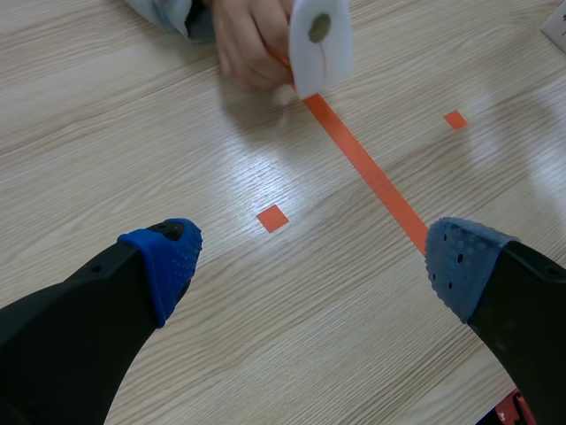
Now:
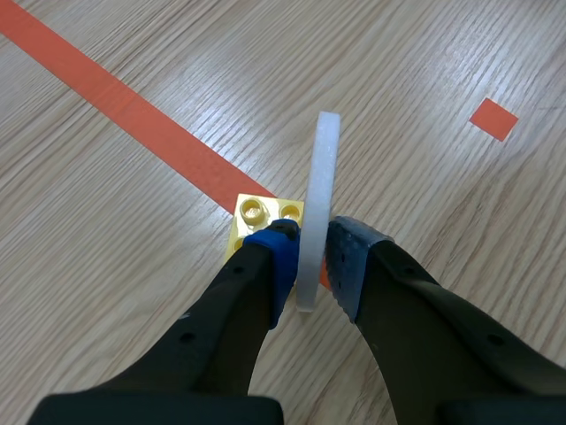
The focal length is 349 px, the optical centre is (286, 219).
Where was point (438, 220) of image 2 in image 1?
[412, 148]
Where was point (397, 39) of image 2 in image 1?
[424, 66]
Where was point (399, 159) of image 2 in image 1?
[403, 118]
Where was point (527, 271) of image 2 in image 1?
[446, 183]
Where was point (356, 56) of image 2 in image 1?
[400, 66]
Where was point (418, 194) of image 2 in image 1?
[407, 135]
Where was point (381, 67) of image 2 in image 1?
[411, 76]
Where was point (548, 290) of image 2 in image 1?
[453, 194]
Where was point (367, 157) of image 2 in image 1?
[388, 111]
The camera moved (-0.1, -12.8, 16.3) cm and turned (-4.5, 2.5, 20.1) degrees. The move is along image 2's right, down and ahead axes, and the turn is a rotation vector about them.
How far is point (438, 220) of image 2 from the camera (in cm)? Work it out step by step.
Same point in image 1: (412, 148)
Lens distortion: small
With the camera's turn undone = (412, 148) rotated by (4.5, -2.5, -20.1) degrees = (361, 83)
Shift in y = 83 - 220 = -137 px
Pixels from centre = 83 - 219 = -136 px
Depth = (focal length × move down - pixels from centre × move ahead) / shift = (349 × (-12.8) - (-136) × 16.3) / (-137) = (-4467.2 - (-2216.8)) / (-137) = -2250.4 / (-137) = 16.4 cm
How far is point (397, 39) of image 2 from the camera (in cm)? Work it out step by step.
Same point in image 1: (424, 66)
Lens distortion: small
With the camera's turn undone = (424, 66) rotated by (4.5, -2.5, -20.1) degrees = (345, -3)
Shift in x = 345 - 397 = -52 px
Pixels from centre = 345 - 286 = 59 px
Depth = (focal length × move right - pixels from centre × move ahead) / shift = (349 × (-0.1) - 59 × 16.3) / (-52) = (-34.9 - 961.7) / (-52) = -996.6 / (-52) = 19.2 cm
